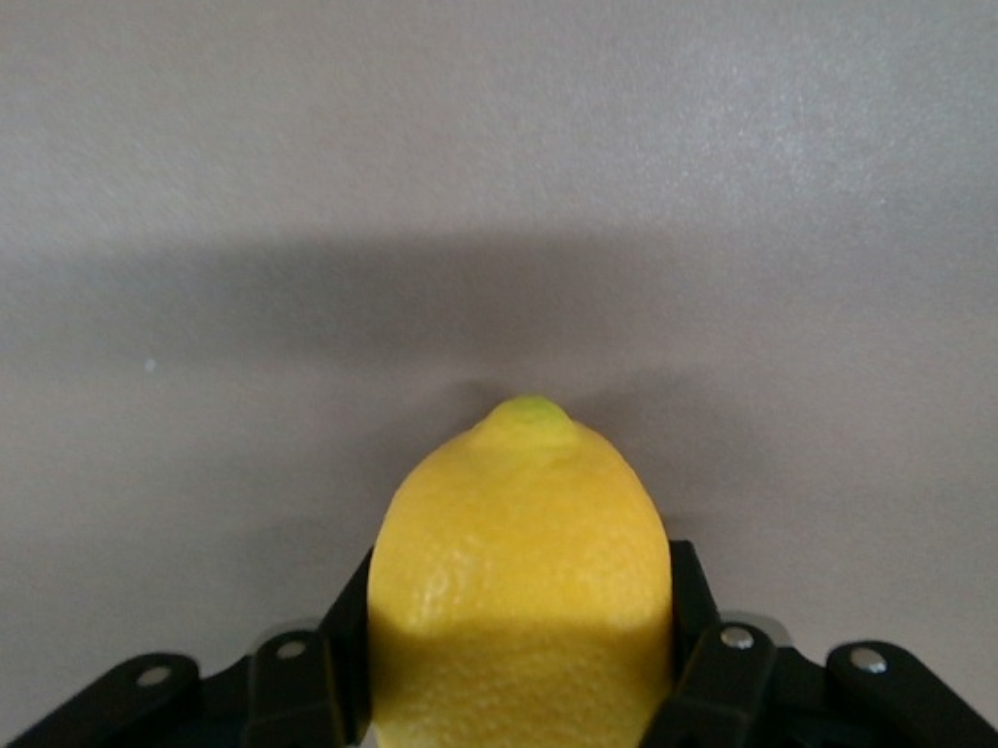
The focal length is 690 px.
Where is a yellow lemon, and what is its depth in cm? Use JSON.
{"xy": [523, 564], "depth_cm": 11.2}
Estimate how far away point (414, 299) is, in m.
0.160
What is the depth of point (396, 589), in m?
0.117
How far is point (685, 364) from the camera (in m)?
0.161
